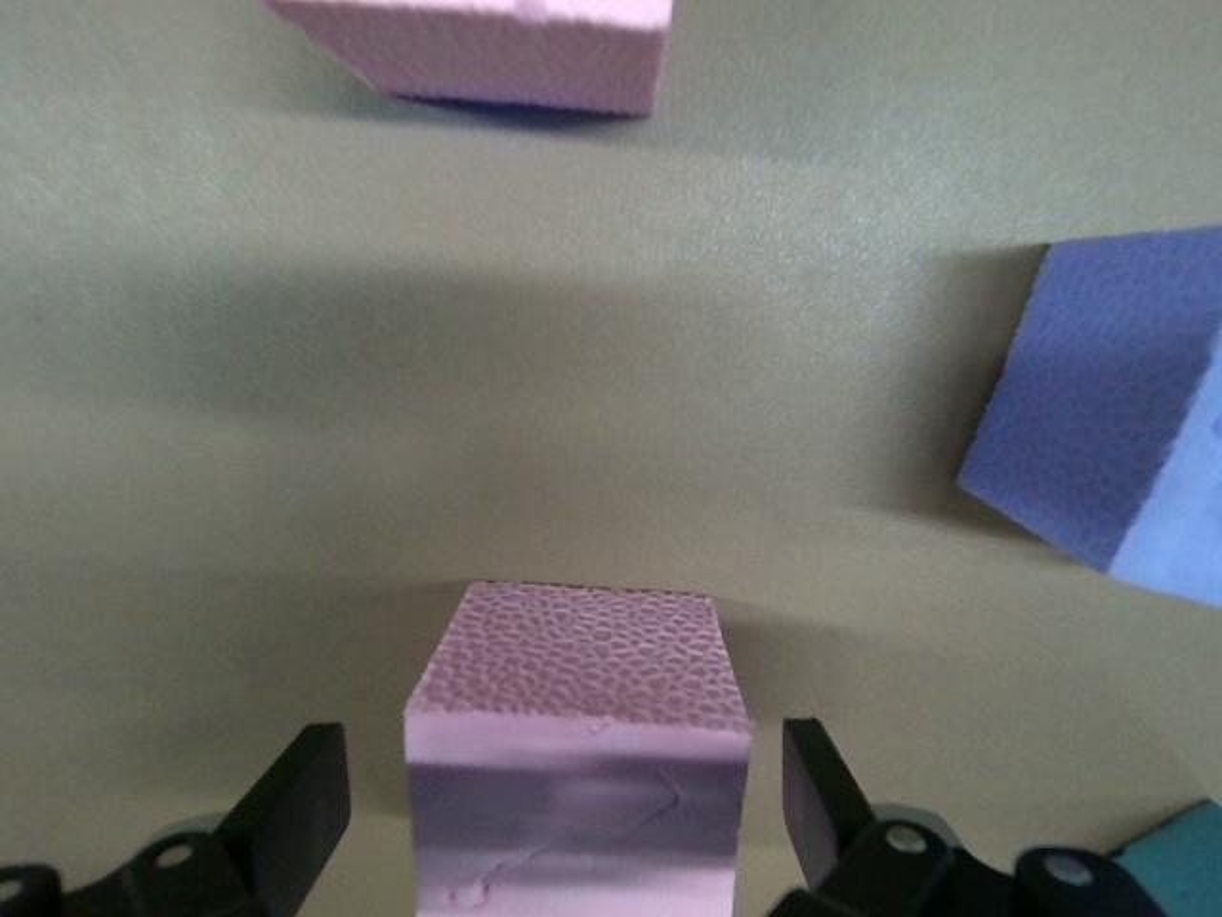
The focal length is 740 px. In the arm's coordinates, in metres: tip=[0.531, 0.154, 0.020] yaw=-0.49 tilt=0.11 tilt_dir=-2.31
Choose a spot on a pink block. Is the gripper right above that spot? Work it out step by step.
Pink block: pixel (579, 726)
Where the gripper would land: (566, 730)
Offset right in the picture ≈ 0.005 m
Offset up in the picture ≈ 0.022 m
Picture right, in the arm's axes = (cos(yaw), sin(yaw)) = (cos(-0.49), sin(-0.49)) = (0.882, -0.471)
Picture up, in the arm's axes = (-sin(yaw), cos(yaw)) = (0.471, 0.882)
Move = offset right × picture right + offset up × picture up = 0.005 × (0.882, -0.471) + 0.022 × (0.471, 0.882) = (0.015, 0.017) m
Target = tip + move = (0.531, 0.154) + (0.015, 0.017) = (0.546, 0.171) m
Distance to move = √(0.015² + 0.017²) = 0.023 m
Lined up (within 0.02 m)? 0.023 ≥ 0.02, so no
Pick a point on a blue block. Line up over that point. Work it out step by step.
Blue block: pixel (1096, 449)
Where the gripper would land: (566, 730)
Offset right in the picture ≈ 0.098 m
Offset up in the picture ≈ 0.066 m
Picture right, in the arm's axes = (cos(yaw), sin(yaw)) = (cos(-0.49), sin(-0.49)) = (0.882, -0.471)
Picture up, in the arm's axes = (-sin(yaw), cos(yaw)) = (0.471, 0.882)
Move = offset right × picture right + offset up × picture up = 0.098 × (0.882, -0.471) + 0.066 × (0.471, 0.882) = (0.118, 0.012) m
Target = tip + move = (0.531, 0.154) + (0.118, 0.012) = (0.649, 0.166) m
Distance to move = √(0.118² + 0.012²) = 0.119 m
Lined up before the move (within 0.02 m)? 0.119 ≥ 0.02, so no
